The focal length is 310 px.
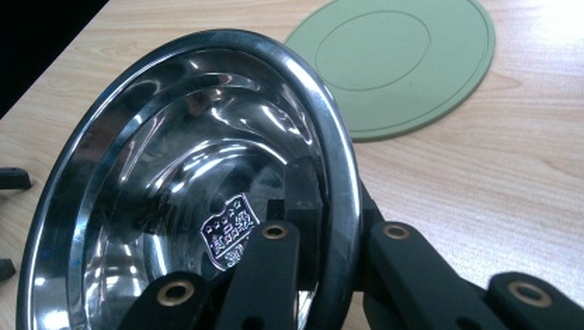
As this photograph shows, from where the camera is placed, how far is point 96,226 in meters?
0.122

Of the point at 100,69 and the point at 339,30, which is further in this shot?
the point at 100,69

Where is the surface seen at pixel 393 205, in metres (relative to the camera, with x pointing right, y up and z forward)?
(0.057, -0.023, 0.170)

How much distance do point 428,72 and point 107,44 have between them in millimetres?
424

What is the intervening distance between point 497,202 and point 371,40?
147 millimetres

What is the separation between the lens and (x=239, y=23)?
322mm

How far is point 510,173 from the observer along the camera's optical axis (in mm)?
157

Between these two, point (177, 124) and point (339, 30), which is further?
point (339, 30)

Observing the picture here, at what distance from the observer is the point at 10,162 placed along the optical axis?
0.353m

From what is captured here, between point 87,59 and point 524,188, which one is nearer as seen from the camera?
point 524,188

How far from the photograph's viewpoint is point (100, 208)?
0.124 m

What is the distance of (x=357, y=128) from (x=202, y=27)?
24.5 cm

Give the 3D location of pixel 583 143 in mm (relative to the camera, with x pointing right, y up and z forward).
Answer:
(145, 10, 152)

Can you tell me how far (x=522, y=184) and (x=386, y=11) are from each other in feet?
0.544

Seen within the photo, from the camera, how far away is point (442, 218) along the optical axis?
158 mm

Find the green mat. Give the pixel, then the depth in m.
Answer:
[399, 61], 0.214 m

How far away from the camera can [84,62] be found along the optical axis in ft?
1.367

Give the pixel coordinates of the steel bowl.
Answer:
(204,180)

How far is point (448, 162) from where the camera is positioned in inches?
6.72
